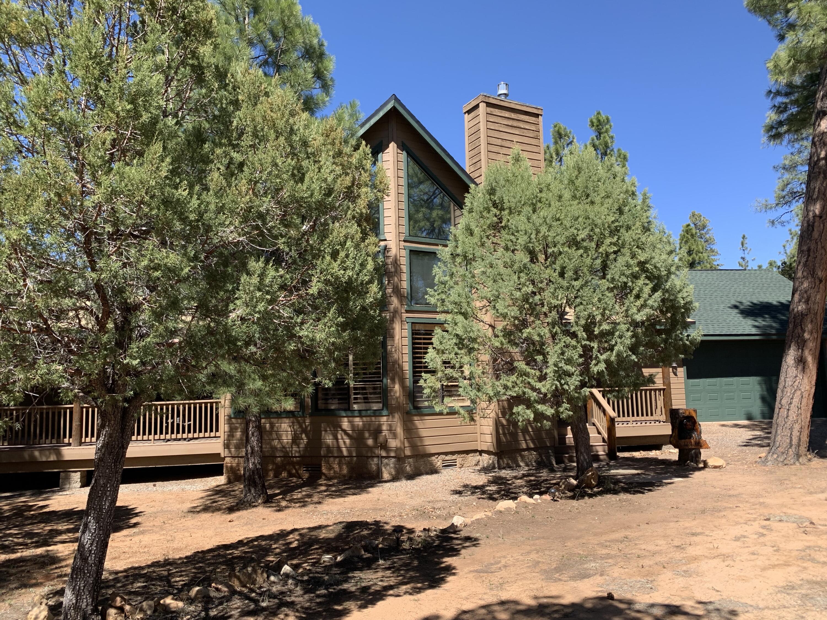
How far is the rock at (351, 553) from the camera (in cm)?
644.6
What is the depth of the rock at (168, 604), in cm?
500.8
